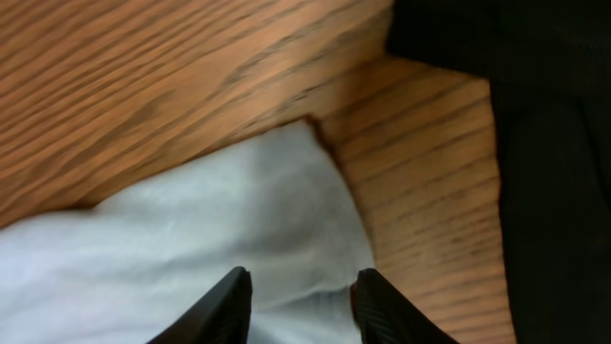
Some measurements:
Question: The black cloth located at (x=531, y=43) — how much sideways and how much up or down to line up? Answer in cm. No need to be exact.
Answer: Right by 7 centimeters, then up by 7 centimeters

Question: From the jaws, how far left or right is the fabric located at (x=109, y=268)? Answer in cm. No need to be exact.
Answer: Left by 10 centimeters

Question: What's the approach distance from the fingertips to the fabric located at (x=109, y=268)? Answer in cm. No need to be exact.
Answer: About 5 centimeters

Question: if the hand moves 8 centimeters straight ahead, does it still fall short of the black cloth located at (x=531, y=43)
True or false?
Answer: False

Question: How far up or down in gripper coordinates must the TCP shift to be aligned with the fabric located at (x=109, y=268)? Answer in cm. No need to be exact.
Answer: Down by 4 centimeters

